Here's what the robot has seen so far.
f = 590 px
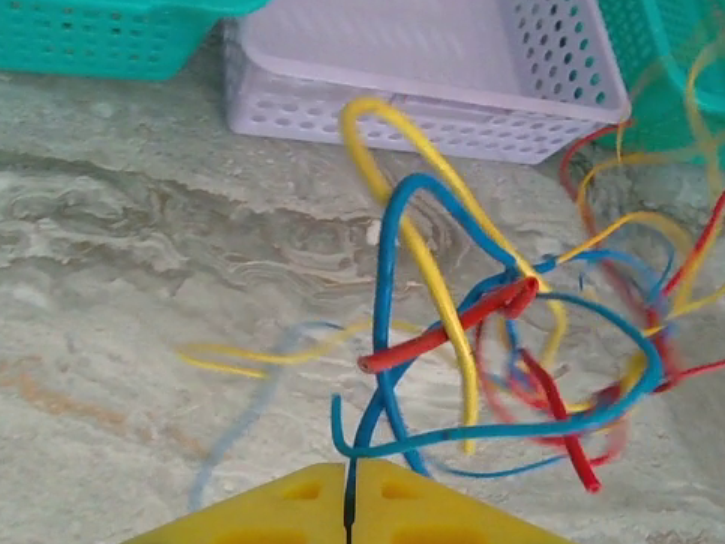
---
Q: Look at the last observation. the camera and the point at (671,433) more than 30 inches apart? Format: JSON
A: {"value": false}
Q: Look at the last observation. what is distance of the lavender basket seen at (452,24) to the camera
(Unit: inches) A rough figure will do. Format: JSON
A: {"value_in": 18}
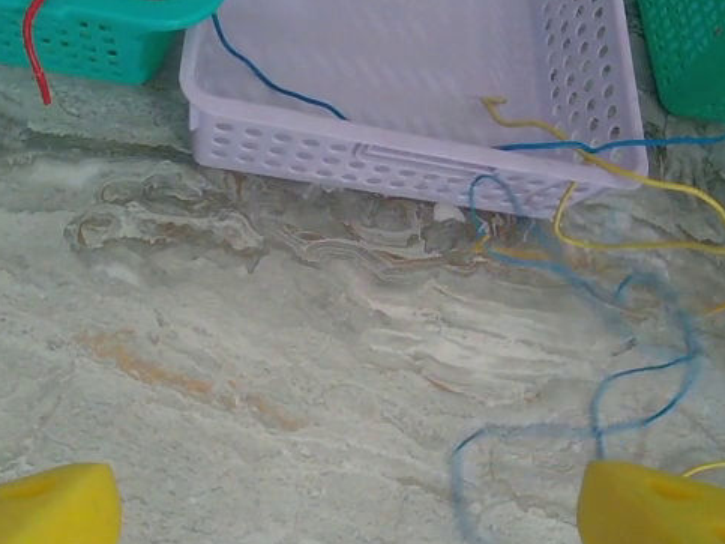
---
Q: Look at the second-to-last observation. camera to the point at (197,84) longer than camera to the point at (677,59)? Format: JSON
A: {"value": false}
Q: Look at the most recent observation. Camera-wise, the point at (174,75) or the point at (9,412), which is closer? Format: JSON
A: {"value": "point at (9,412)"}
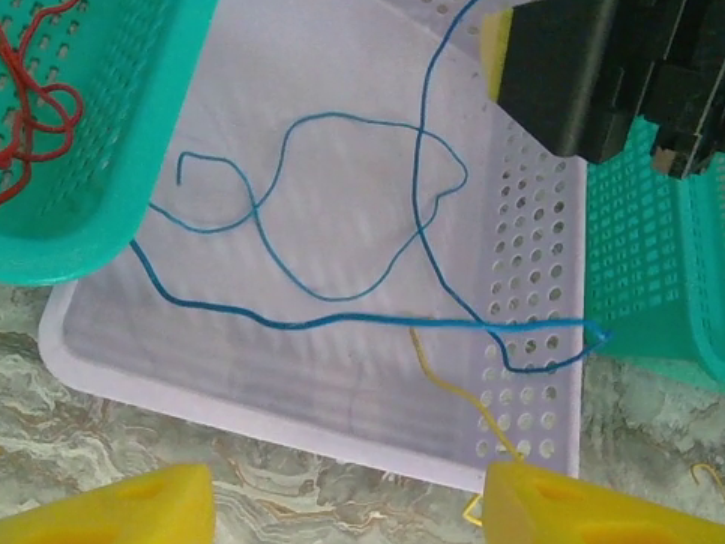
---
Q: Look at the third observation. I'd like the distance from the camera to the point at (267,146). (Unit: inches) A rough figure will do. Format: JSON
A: {"value_in": 13}
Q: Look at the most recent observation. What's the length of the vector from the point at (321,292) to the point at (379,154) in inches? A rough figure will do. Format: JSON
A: {"value_in": 4}
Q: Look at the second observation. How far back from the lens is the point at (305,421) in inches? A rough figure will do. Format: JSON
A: {"value_in": 12}
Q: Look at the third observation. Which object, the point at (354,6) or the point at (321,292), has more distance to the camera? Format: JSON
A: {"value": "point at (354,6)"}
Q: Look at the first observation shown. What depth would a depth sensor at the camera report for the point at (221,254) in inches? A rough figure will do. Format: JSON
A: {"value_in": 13}
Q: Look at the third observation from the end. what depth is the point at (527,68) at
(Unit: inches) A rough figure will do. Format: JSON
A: {"value_in": 18}
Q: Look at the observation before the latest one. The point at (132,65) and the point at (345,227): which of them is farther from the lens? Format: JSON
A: {"value": "point at (345,227)"}
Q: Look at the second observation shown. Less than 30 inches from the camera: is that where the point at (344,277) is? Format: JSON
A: {"value": true}
